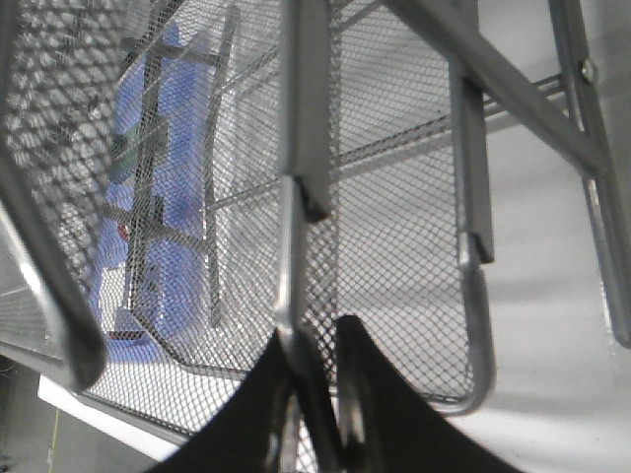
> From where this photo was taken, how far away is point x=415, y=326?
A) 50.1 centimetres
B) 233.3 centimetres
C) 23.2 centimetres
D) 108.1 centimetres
C)
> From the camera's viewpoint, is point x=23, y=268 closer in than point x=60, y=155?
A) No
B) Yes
B)
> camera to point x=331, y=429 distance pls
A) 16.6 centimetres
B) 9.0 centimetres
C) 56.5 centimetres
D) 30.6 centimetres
B)
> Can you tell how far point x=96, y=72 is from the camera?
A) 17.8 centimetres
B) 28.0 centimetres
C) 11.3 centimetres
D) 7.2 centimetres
A)
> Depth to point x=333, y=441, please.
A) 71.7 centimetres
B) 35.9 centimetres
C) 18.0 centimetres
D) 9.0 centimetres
D)
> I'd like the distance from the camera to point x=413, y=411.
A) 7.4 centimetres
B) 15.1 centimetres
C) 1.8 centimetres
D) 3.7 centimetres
A)
